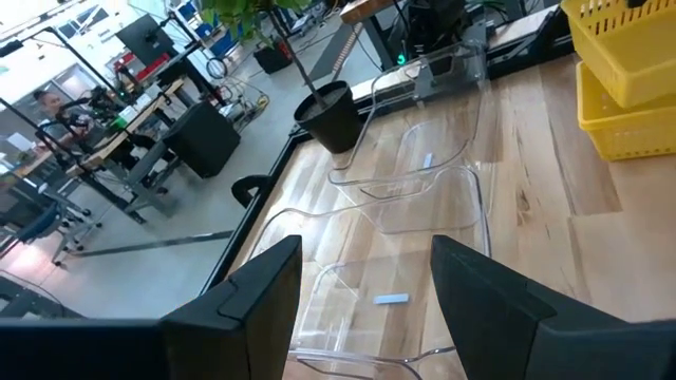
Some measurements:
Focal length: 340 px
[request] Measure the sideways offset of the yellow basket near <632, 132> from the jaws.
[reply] right by 26.8 centimetres
